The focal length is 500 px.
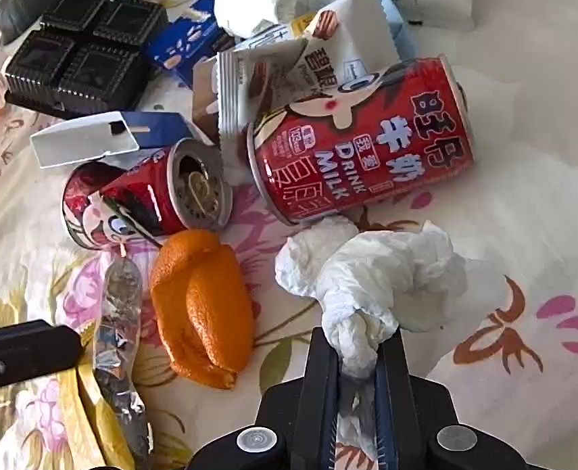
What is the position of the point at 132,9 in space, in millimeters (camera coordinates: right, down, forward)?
(-128, -173, 357)

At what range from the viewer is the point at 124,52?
13.49 inches

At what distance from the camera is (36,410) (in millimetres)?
280

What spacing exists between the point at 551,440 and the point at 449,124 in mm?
121

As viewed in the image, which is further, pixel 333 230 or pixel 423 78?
pixel 333 230

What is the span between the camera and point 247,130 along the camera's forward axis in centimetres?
22.9

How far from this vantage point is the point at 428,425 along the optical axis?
0.07 meters

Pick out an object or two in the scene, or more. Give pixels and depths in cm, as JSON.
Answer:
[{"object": "peel", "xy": [202, 304], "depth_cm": 20.7}]

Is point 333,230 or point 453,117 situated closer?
point 453,117

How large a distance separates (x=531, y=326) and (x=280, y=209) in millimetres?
109

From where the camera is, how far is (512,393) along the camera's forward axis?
15.8cm

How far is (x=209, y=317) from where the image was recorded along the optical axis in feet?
0.67

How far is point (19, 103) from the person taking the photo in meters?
0.35

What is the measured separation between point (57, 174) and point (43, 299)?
10.7 cm

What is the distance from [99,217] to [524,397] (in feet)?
0.67

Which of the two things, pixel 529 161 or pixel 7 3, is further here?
pixel 7 3

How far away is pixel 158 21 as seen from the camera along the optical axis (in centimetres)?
35.8

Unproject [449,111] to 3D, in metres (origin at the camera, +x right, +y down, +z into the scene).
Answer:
(0.058, -0.045, 0.175)
